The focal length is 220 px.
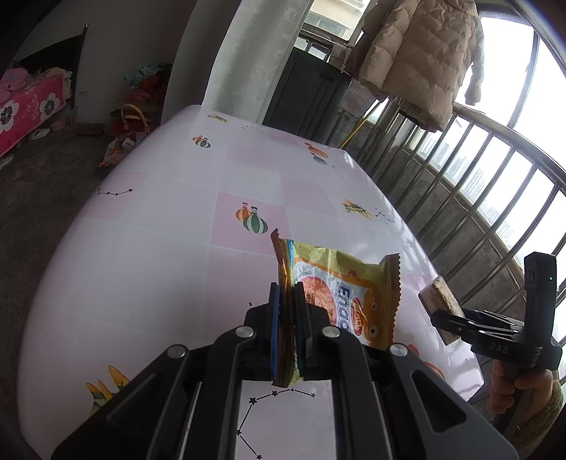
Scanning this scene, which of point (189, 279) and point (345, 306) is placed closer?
point (345, 306)

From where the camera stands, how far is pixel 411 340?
0.701ft

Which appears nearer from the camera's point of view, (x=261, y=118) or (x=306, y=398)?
(x=306, y=398)

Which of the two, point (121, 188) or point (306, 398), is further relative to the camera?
point (121, 188)

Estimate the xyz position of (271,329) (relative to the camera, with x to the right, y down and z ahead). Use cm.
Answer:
(-0.4, 3.4, 7.6)

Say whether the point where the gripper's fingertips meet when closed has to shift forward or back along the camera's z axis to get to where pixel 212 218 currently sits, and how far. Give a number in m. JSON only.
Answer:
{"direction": "forward", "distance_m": 0.107}

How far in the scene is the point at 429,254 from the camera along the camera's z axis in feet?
3.038

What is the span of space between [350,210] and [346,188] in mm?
101

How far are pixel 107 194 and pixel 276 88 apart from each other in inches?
36.73

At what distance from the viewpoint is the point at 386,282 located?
0.144m

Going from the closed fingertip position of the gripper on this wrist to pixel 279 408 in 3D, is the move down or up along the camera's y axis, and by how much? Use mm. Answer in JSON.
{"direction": "down", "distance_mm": 90}

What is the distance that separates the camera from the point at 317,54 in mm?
1133

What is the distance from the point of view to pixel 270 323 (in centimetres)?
8.0

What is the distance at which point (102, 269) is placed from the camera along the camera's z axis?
0.137 metres

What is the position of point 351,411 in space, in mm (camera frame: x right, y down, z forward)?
(17, 43, 39)

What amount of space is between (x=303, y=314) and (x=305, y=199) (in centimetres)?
28.3

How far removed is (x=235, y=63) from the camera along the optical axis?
0.638 meters

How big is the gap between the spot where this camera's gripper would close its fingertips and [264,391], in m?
0.079

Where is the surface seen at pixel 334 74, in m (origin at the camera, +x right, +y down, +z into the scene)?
(0.246, -0.772, 0.797)

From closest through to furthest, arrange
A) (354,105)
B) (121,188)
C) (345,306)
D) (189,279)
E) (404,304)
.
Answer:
1. (345,306)
2. (189,279)
3. (121,188)
4. (404,304)
5. (354,105)

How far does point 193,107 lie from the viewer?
52.6 centimetres

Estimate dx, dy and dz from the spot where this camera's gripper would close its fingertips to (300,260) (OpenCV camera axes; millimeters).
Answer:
(11, -21, 2)

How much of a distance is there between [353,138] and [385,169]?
40.6 cm

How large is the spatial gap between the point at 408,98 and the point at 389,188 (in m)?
0.773

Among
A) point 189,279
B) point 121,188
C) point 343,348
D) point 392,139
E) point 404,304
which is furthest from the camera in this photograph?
point 392,139

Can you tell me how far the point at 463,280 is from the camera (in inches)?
31.20

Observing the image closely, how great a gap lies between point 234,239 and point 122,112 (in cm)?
116.0
